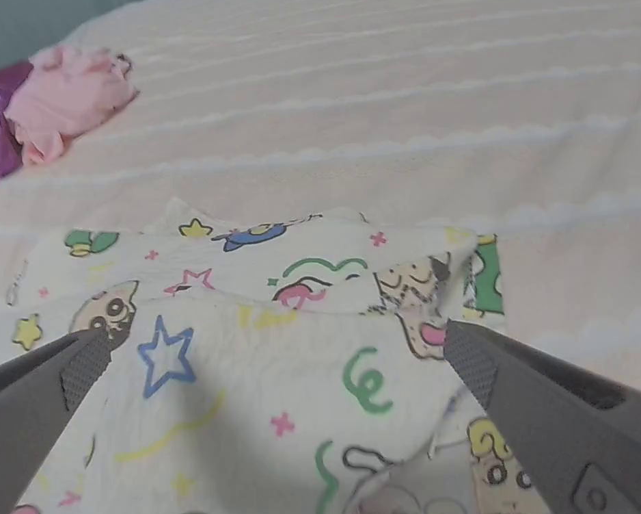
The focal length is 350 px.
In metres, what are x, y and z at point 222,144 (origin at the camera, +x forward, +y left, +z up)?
(0.302, 0.089, 0.100)

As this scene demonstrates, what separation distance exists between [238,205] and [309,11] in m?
0.426

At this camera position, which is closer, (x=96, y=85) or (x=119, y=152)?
(x=119, y=152)

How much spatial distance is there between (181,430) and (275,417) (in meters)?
0.031

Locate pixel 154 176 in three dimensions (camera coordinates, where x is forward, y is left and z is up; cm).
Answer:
(29.3, 15.1, 6.8)

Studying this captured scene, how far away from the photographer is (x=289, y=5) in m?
0.528

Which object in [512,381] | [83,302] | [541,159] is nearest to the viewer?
[512,381]

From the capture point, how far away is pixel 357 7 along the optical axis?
0.450 meters

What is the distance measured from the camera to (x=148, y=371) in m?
0.118

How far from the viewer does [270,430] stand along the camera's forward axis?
0.116 metres

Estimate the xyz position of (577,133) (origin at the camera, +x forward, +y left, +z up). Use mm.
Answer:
(228, -196, 79)

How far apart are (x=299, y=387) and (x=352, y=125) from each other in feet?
0.737

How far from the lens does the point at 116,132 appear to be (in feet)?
1.201

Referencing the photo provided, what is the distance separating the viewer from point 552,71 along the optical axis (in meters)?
0.273

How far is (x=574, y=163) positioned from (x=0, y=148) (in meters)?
0.622

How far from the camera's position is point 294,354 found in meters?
0.122

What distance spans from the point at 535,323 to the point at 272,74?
13.79 inches

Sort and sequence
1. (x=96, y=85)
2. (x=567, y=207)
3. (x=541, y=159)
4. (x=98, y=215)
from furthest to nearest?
1. (x=96, y=85)
2. (x=98, y=215)
3. (x=541, y=159)
4. (x=567, y=207)

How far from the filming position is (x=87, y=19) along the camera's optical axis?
1.217 metres

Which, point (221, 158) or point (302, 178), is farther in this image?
point (221, 158)

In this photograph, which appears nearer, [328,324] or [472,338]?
[472,338]

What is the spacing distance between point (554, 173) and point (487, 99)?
95mm

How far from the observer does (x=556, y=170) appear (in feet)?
0.709
